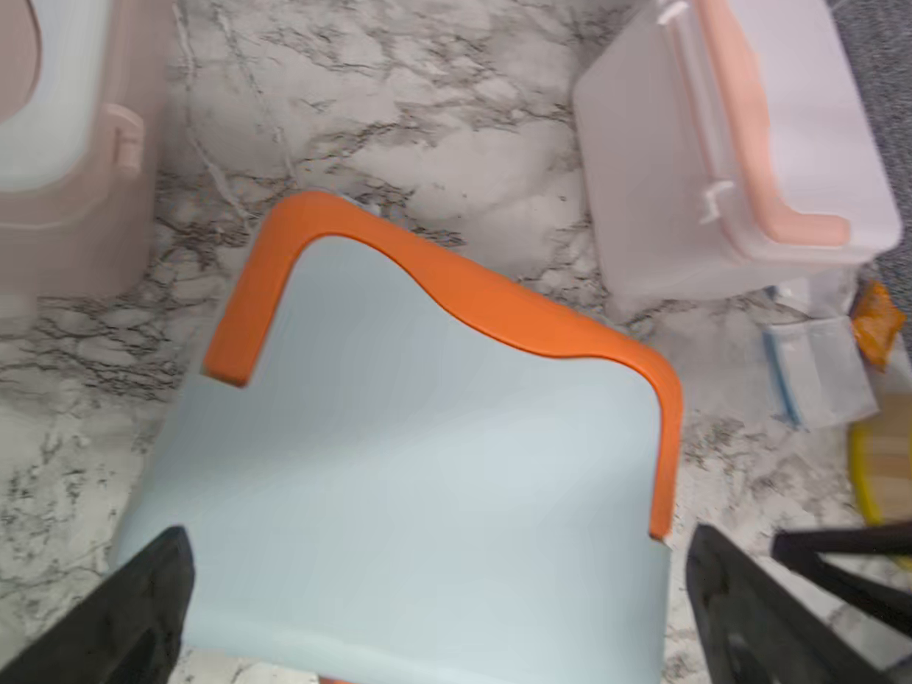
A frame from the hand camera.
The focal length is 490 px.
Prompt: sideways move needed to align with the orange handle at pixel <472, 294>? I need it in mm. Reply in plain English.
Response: The lateral move that lines the hand up with the orange handle at pixel <472, 294> is 19 millimeters to the right.

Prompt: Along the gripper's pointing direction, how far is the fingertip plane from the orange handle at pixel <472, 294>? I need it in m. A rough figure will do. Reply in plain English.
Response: Projected onto the approach axis, the distance from the fingertips to the orange handle at pixel <472, 294> comes to 0.12 meters.

